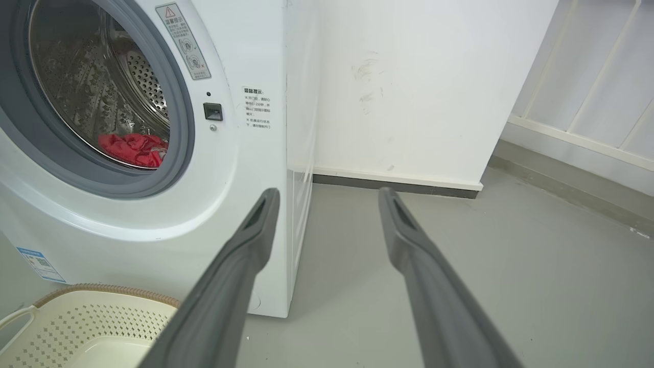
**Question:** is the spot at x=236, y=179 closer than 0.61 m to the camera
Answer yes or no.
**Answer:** Yes

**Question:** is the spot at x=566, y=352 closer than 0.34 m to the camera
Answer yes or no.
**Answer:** No

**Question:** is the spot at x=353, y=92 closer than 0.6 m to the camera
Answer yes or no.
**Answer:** No

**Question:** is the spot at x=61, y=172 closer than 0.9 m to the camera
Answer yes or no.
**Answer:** Yes

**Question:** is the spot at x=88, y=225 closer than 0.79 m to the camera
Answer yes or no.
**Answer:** Yes

